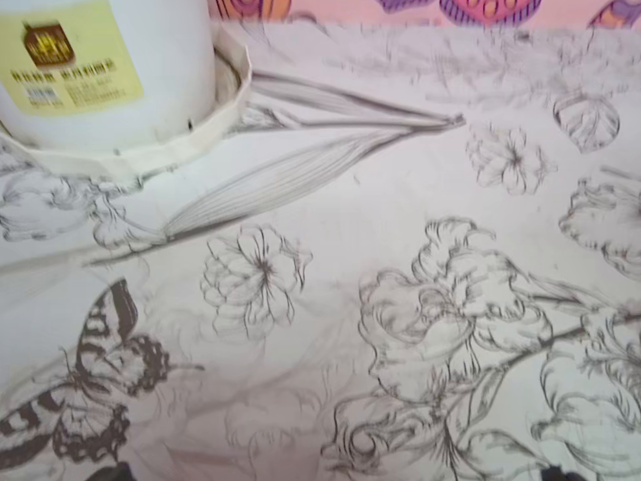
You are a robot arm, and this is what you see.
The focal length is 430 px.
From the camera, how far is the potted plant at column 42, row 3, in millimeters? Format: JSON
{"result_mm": 188}
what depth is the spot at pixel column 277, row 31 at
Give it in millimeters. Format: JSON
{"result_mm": 368}
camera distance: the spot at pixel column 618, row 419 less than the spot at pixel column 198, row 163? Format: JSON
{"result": true}
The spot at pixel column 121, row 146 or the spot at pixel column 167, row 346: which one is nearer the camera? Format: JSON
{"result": "spot at pixel column 167, row 346"}
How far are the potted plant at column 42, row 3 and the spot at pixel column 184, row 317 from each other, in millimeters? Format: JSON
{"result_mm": 137}
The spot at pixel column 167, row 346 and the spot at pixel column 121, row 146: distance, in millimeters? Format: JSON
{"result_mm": 119}
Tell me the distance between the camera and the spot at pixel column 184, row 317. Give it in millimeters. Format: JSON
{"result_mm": 203}
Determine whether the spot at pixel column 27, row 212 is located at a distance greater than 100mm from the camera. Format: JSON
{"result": true}
